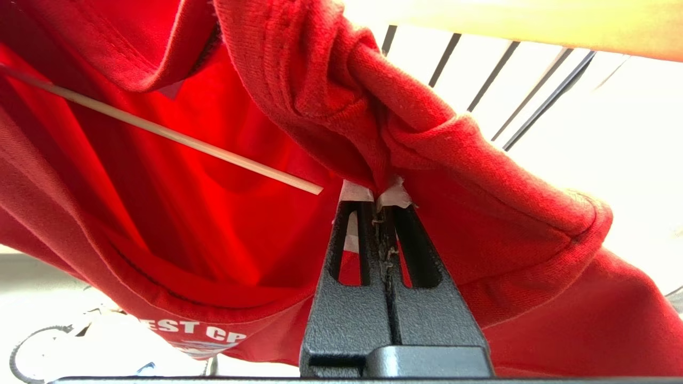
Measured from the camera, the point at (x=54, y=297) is 111 cm away.
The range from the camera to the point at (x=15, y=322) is 106 cm.
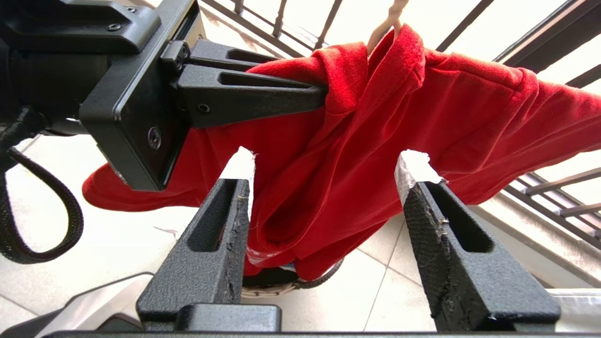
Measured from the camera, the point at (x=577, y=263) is 91 cm away.
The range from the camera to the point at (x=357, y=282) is 96 cm.
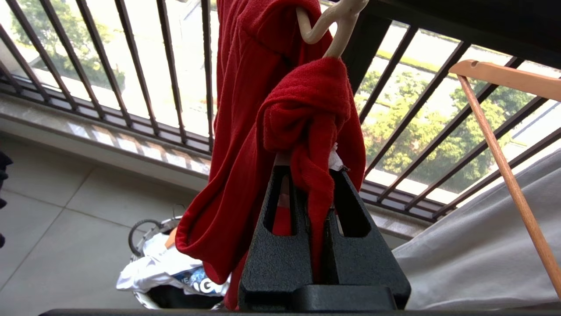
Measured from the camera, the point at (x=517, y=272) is 41 cm away.
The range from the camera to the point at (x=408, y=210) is 117 cm.
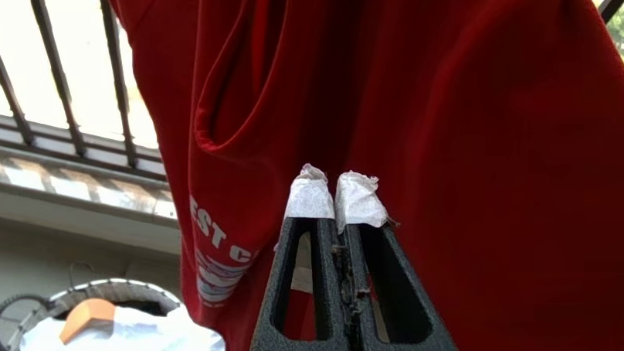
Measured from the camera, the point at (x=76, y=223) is 128 cm away.
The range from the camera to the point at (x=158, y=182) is 117 cm.
